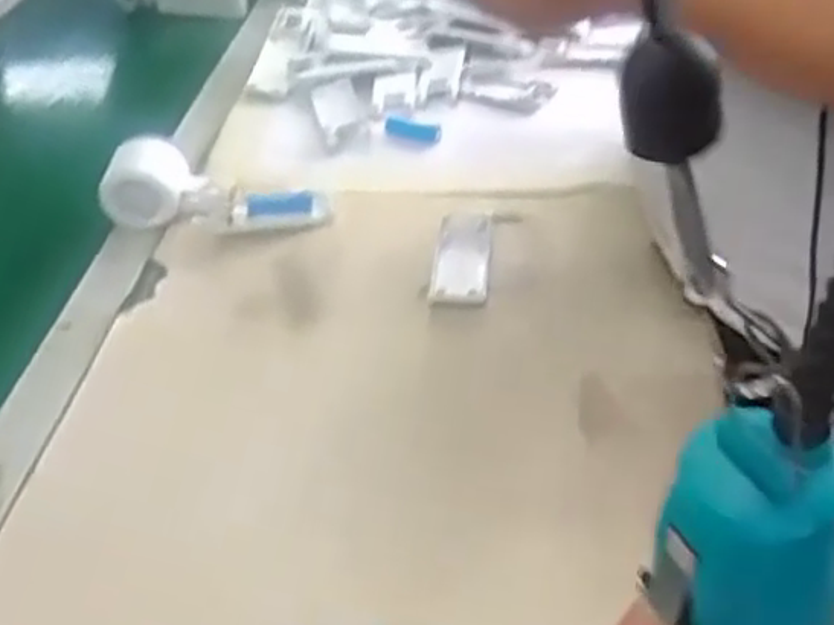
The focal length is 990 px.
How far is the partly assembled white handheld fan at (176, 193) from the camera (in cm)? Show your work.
Edges: (98, 190), (326, 198)
Physical size ≈ 17.5 cm
Apparent size = √((326 − 98)² + (198 − 190)²) = 228 px
Depth = focal length × physical size ÷ apparent size = 990 × 17.5 ÷ 228 = 76.0 cm
